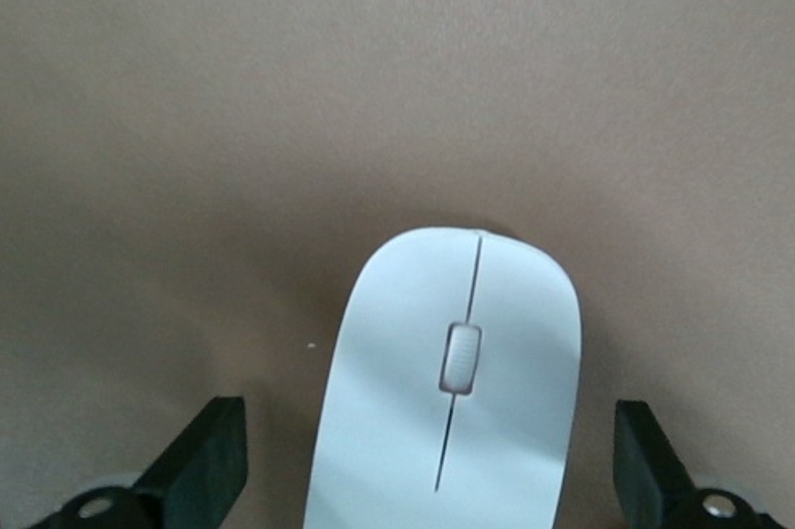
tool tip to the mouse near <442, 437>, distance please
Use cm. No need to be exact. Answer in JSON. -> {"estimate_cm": 2}
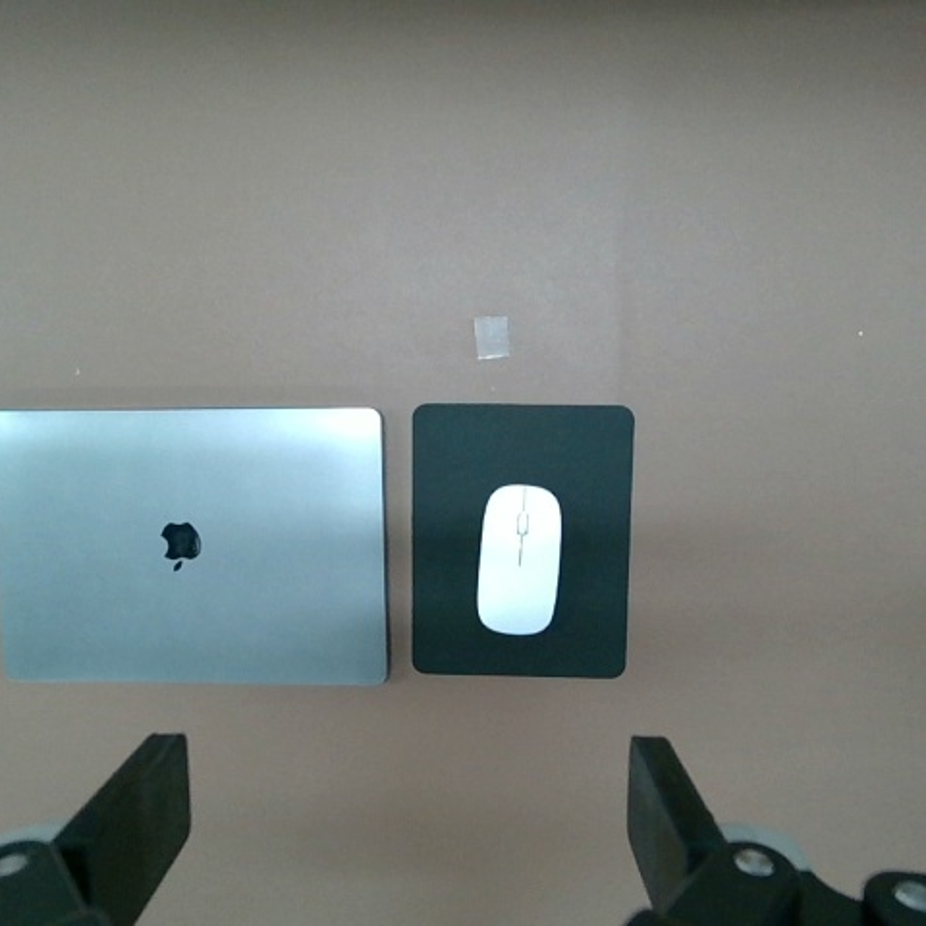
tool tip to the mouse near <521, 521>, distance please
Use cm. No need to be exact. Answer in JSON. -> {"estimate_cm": 40}
